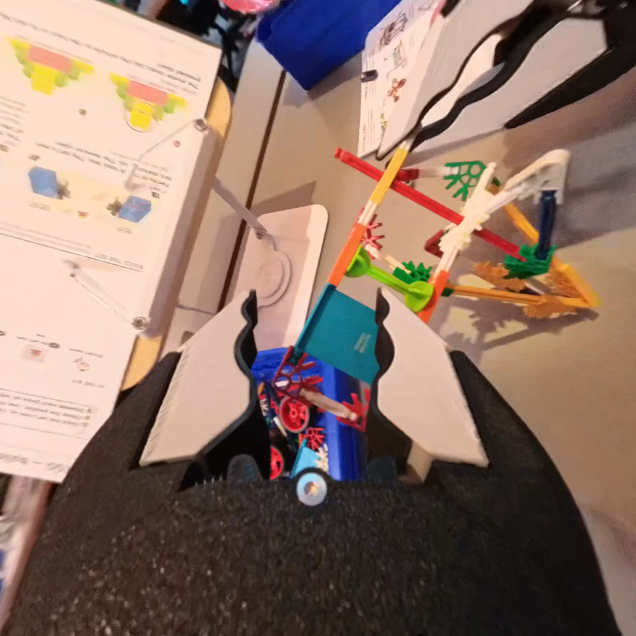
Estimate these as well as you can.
Pixel (483, 419) lies at roughly 0.068 meters from the camera.
The scene depth at pixel (62, 210) is 0.246 meters.
Measured from the camera, the farther of pixel (192, 173) and pixel (270, 263) is pixel (270, 263).
From where the picture was taken, pixel (304, 85) is about 0.446 meters away.
In camera coordinates, pixel (418, 329) has a depth of 0.101 meters.
The straight-line distance between pixel (304, 85) and pixel (17, 581) is 2.266 meters.
The distance between the camera and pixel (17, 581) comes out to 1.242 meters.
